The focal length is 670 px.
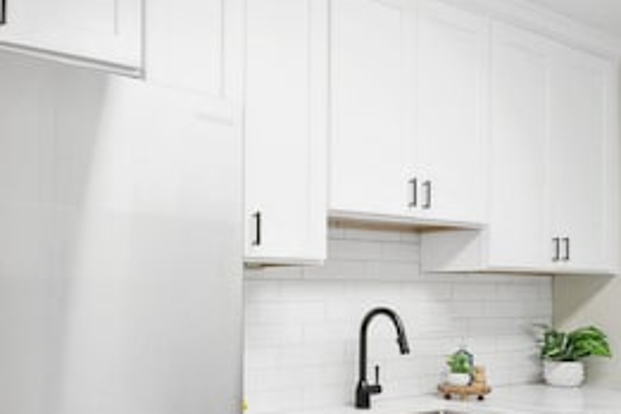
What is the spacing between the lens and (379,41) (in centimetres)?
239

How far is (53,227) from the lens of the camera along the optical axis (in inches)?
40.5

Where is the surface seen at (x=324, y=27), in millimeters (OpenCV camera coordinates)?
(25, -549, 2228)

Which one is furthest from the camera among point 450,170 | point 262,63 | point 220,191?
point 450,170

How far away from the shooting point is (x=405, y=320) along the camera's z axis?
109 inches

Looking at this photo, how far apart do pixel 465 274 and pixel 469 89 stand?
2.69ft

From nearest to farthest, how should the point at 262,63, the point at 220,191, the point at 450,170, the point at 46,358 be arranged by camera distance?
the point at 46,358, the point at 220,191, the point at 262,63, the point at 450,170

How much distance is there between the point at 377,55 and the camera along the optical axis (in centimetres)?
237

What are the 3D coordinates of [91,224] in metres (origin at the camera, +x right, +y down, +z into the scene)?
(-0.37, 0.03, 1.08)

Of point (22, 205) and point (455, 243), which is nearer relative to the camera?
point (22, 205)

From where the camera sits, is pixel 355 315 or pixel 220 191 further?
pixel 355 315

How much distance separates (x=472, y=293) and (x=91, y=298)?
228cm

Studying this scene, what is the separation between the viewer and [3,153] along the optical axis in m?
0.99

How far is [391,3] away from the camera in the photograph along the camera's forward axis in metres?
2.45

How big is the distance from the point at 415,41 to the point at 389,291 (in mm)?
931

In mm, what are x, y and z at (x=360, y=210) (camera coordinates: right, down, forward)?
(146, 22, 2246)

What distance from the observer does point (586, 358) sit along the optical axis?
131 inches

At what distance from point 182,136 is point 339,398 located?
157 centimetres

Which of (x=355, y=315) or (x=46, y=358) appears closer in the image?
(x=46, y=358)

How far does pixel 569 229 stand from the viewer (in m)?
3.02

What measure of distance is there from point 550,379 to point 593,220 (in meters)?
0.72

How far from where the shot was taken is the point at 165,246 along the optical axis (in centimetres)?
117

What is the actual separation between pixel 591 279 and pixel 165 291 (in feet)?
8.77
